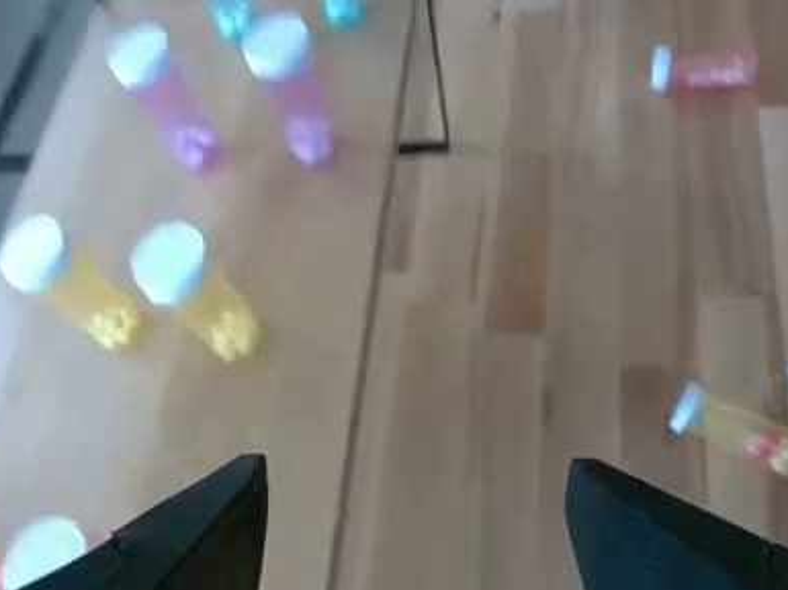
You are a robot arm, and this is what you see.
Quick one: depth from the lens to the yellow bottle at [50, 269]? ~235mm
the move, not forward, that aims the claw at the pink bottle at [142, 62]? 106mm left / 84mm up
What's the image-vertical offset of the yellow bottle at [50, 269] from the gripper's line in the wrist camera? 10mm up
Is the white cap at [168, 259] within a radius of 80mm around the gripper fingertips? no
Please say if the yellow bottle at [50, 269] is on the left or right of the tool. left
